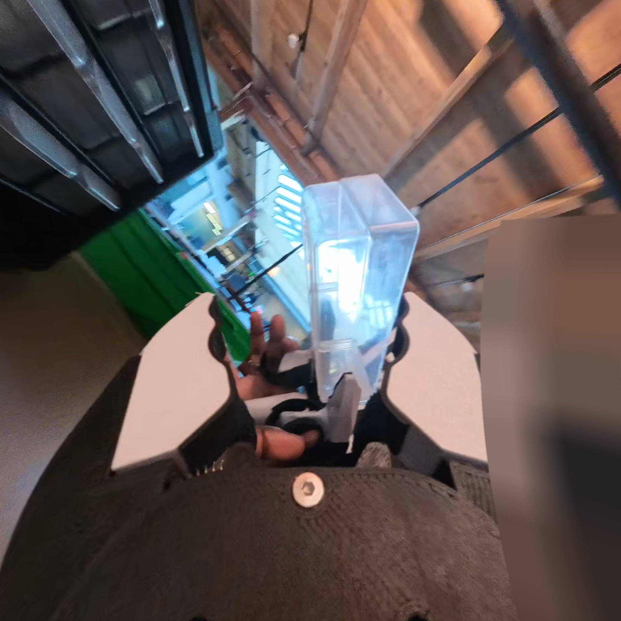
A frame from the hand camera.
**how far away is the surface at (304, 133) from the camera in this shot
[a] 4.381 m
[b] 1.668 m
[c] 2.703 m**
a

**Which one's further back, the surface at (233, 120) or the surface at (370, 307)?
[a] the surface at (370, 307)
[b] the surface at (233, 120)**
b

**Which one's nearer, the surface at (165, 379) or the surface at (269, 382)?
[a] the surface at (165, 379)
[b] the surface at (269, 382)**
a

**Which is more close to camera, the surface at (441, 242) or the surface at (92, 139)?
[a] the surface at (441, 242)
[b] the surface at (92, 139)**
b

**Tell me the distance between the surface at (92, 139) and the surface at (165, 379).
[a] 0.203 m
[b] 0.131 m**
a

